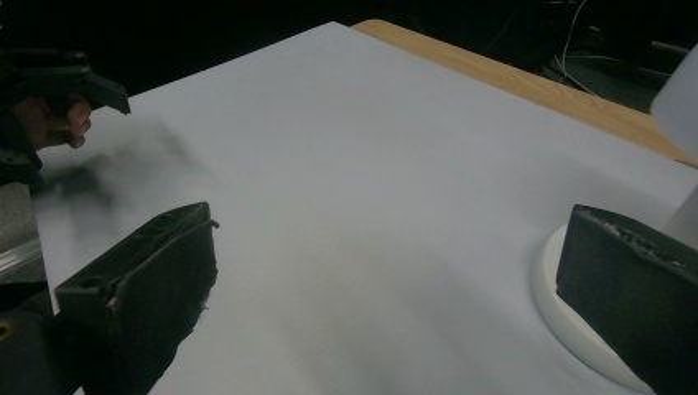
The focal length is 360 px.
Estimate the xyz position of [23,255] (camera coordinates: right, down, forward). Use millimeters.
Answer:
(-951, 173, 1042)

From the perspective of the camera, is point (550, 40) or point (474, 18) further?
point (550, 40)

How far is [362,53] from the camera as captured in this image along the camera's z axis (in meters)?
0.542

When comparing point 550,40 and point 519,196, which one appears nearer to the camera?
point 519,196

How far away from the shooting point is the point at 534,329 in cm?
23.8

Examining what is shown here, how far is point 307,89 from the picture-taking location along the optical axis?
0.481 metres

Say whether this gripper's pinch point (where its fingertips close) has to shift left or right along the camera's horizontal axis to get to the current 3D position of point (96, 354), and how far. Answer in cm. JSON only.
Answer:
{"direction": "left", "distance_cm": 4.9}

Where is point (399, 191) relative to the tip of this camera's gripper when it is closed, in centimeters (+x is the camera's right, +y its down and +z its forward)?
(3.9, -1.2, 22.5)

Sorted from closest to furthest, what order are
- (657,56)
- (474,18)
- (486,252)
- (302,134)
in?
(486,252) → (302,134) → (474,18) → (657,56)

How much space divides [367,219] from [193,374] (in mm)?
174

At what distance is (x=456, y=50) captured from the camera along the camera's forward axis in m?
0.561

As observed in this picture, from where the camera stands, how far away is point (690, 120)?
0.458 ft

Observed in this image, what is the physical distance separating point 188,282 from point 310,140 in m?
0.337

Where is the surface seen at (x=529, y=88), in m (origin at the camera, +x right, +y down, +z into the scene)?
(0.242, -0.146, 0.476)

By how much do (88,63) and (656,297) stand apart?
41.9 cm

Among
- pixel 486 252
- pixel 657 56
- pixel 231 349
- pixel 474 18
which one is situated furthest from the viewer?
pixel 657 56

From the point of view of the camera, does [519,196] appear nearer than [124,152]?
Yes

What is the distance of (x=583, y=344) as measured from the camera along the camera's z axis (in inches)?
8.32

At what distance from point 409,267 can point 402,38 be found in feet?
1.506

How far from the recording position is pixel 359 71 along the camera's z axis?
50.5 cm

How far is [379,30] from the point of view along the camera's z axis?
63.4 cm

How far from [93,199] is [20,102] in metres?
0.103

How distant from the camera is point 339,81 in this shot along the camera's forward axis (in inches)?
19.29

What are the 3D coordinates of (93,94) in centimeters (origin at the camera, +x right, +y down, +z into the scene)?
(-22.6, -9.1, 31.4)

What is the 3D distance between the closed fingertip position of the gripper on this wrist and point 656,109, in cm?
14.1

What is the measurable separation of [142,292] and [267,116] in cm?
40.5

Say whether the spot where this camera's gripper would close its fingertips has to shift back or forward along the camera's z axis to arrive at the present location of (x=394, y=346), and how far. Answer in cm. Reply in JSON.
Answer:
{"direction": "forward", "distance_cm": 12.6}
